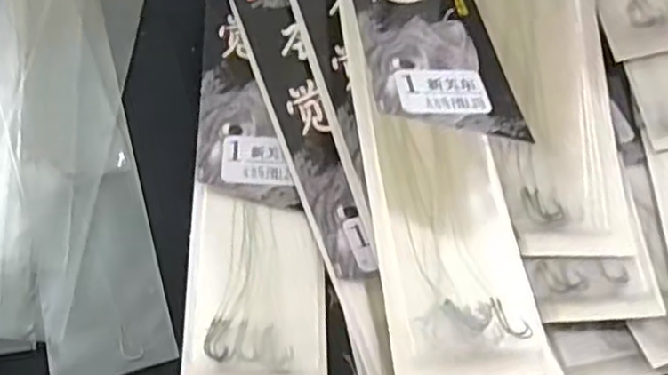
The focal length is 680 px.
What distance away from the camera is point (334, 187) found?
0.240 m

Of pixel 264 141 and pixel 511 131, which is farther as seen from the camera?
pixel 264 141

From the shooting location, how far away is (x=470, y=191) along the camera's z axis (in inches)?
9.30

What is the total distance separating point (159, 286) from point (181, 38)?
0.104 meters

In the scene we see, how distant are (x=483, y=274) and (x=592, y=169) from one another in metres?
0.059

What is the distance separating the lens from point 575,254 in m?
0.231

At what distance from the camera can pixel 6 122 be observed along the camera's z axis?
25.1cm

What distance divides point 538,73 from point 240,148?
115mm

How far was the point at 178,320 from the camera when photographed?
0.221 meters

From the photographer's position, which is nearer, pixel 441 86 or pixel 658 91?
pixel 441 86

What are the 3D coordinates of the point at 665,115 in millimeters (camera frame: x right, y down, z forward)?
(118, -26, 253)

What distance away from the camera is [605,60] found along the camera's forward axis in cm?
26.4

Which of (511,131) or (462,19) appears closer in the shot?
(511,131)

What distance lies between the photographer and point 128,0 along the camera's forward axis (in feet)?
0.926

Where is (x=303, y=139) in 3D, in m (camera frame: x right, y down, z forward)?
(-0.011, -0.017, 0.247)

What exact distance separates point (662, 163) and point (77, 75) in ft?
0.719

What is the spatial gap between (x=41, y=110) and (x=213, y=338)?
115 millimetres

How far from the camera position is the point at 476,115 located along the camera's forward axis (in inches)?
8.53

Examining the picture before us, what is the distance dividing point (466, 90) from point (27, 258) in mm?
156

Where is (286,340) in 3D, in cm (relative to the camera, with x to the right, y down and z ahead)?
(-1.5, 4.9, 22.0)

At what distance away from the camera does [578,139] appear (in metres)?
0.248
